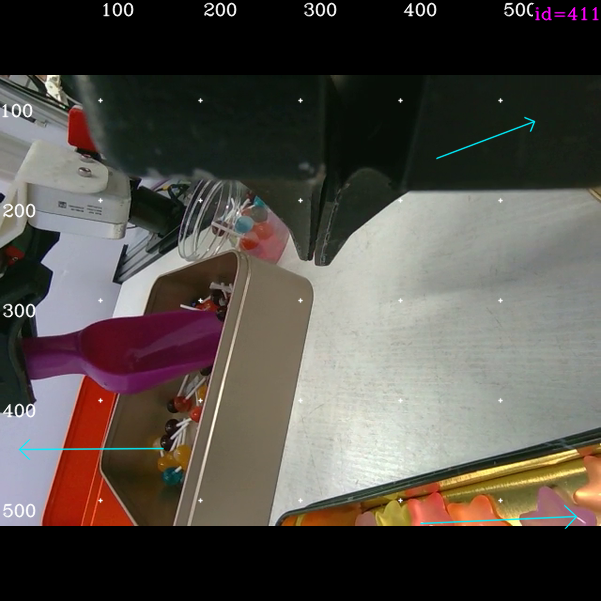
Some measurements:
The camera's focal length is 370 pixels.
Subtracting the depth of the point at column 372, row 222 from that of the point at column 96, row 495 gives 0.087 m.
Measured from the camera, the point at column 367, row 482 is 0.179 m away.
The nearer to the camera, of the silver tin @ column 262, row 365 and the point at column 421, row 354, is the point at column 421, row 354.
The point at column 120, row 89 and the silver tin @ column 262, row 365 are 0.205 m apart.
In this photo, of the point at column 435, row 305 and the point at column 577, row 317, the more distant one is the point at column 435, row 305.
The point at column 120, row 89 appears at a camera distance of 0.028 m.
